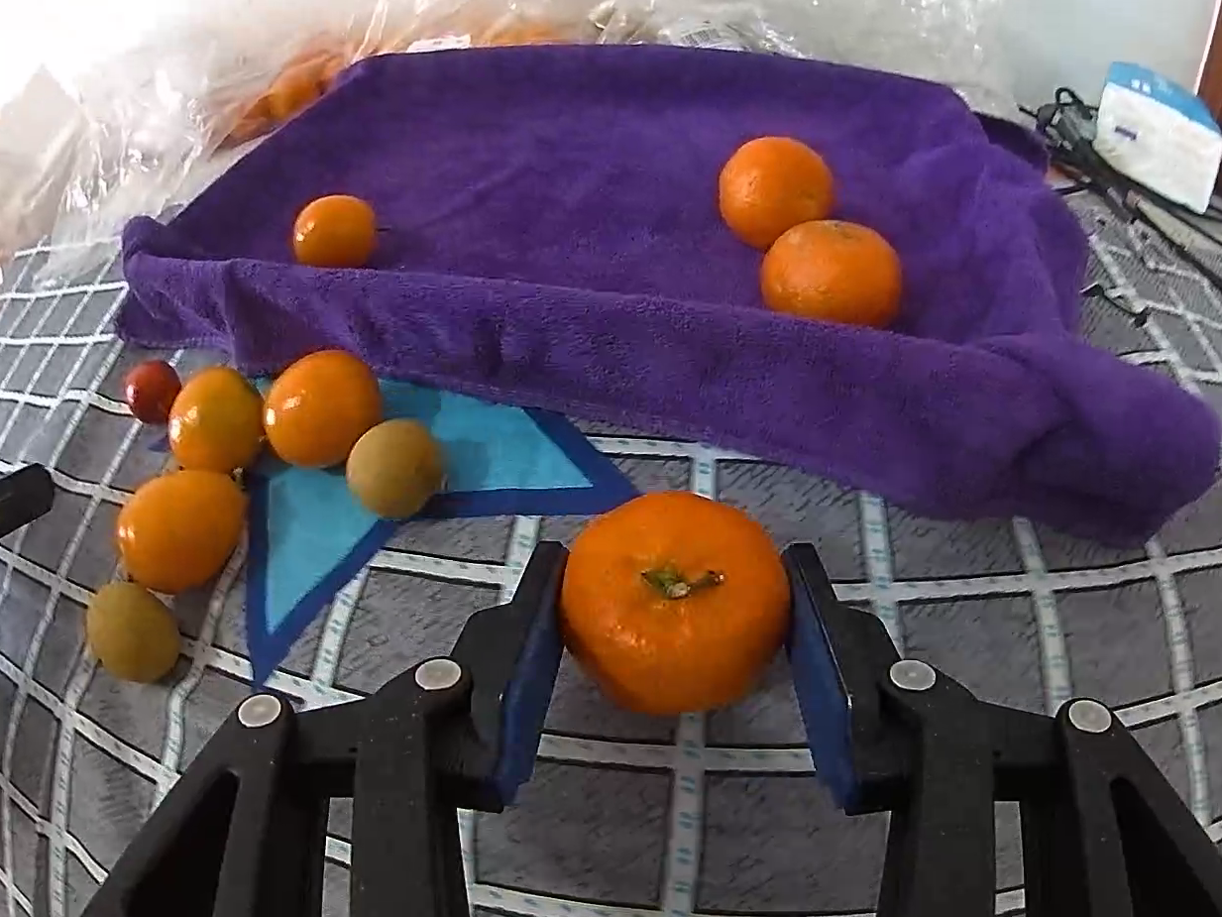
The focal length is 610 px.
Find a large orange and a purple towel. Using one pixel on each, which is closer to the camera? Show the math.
Large orange: pixel (676, 589), depth ≈ 9.2 cm
Purple towel: pixel (555, 254), depth ≈ 21.0 cm
Comparison: 9.2 < 21.0
Closer to the camera: large orange
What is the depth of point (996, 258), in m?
0.17
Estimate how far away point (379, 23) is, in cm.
33.3
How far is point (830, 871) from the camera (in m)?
0.09
